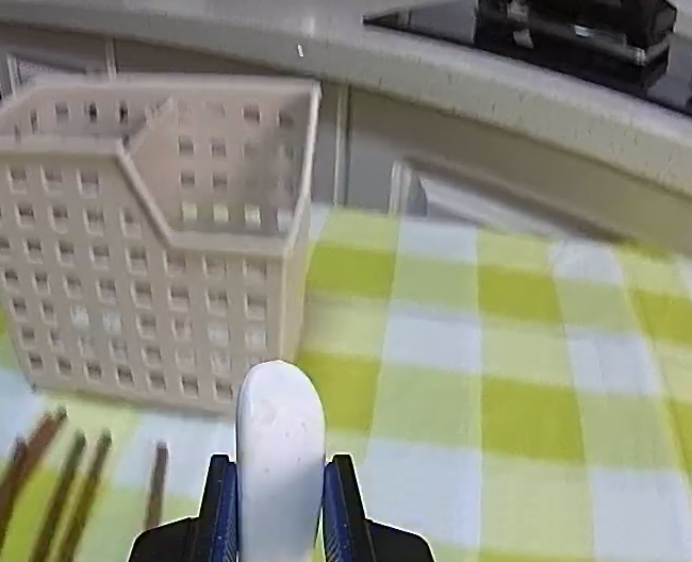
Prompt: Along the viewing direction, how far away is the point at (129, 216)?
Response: about 0.254 m

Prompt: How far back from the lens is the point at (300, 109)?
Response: about 0.298 m

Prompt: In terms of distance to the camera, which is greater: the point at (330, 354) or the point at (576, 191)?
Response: the point at (576, 191)

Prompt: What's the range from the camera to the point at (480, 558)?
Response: about 0.263 m

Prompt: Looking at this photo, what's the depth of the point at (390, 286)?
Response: about 0.424 m

